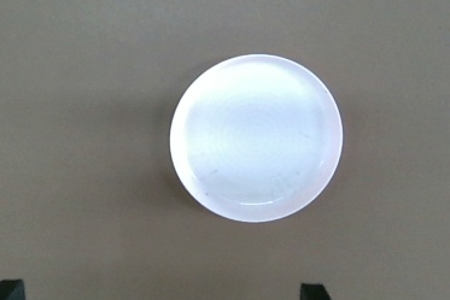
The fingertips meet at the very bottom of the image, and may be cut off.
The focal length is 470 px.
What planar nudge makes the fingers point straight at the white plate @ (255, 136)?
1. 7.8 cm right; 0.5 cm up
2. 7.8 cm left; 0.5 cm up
1.
